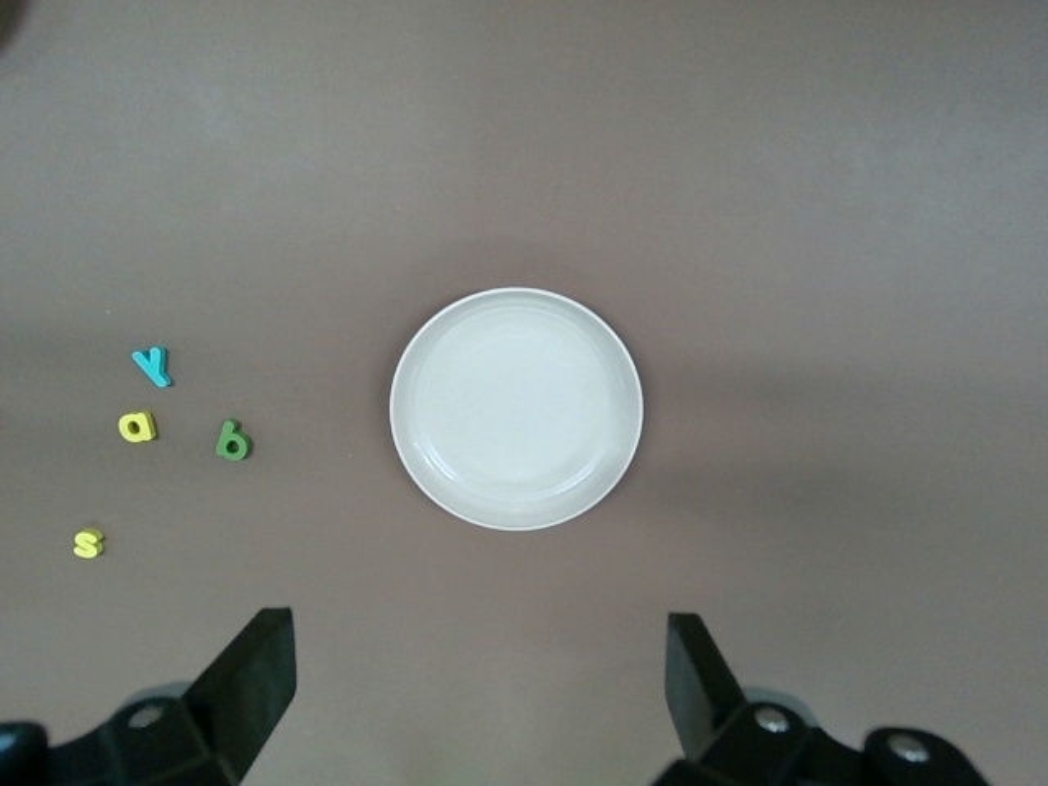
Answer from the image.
Estimate the beige plate near (516, 408)'s real width, not how big it looks in the image. Roughly is fine.
201 millimeters

